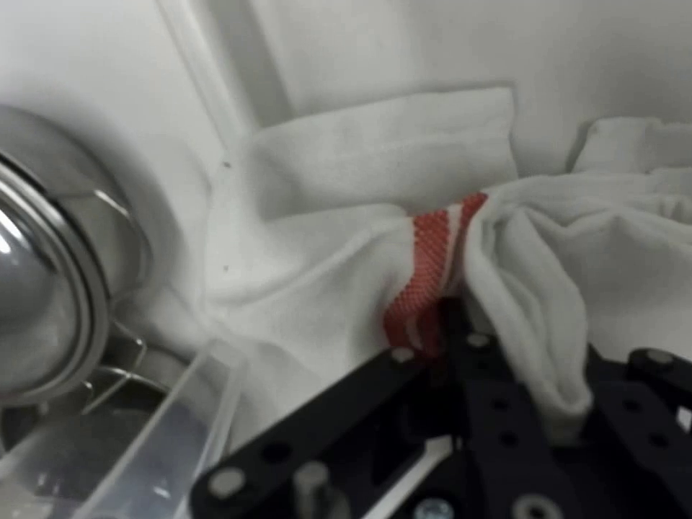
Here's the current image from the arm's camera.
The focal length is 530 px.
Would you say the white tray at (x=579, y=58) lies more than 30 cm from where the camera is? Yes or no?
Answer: no
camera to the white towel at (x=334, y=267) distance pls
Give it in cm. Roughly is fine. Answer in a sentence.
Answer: The camera is 16 cm from the white towel at (x=334, y=267).
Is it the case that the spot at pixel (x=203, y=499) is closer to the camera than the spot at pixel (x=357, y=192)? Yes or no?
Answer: yes
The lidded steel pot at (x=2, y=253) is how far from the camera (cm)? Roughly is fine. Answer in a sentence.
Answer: The lidded steel pot at (x=2, y=253) sits about 17 cm away.
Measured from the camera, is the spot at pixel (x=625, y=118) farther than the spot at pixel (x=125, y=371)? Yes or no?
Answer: no
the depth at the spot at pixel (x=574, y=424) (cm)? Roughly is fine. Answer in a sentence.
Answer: That's 10 cm.
